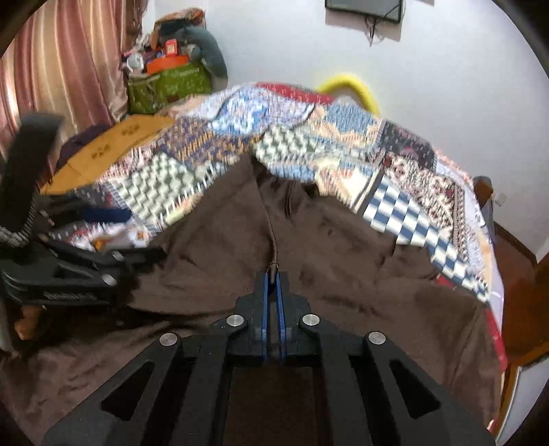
Query: Is the quilt at <342, 137> nearer to the camera than the surface at <408, 348>, or the other way round?
Result: surface at <408, 348>
Query: Quick one: the surface at <377, 253> or the surface at <192, 87>, which is farther out from the camera?
Result: surface at <192, 87>
Query: I'd like to know which is nearer the camera: the surface at <344, 151> or the surface at <317, 237>.
Result: surface at <317, 237>
Query: Is the surface at <392, 158> in excess of 60 cm from the lens? Reply YES or NO.
Result: NO
